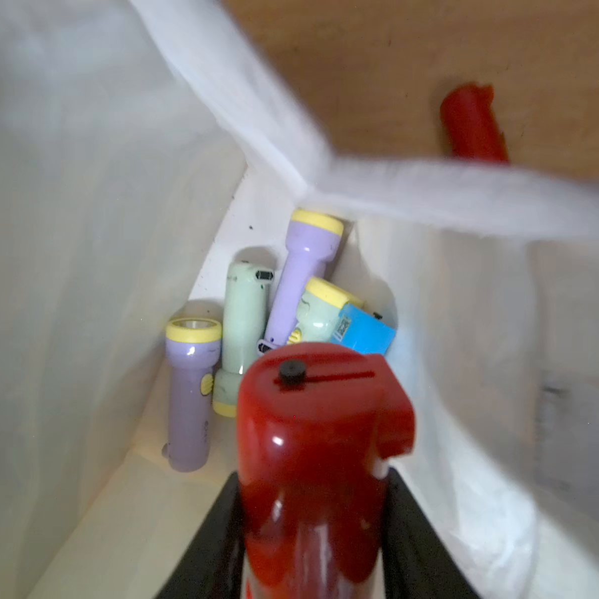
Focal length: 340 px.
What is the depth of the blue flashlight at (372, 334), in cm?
22.1
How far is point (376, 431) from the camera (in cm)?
7.1
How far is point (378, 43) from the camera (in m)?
0.32
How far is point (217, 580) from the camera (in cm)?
6.9
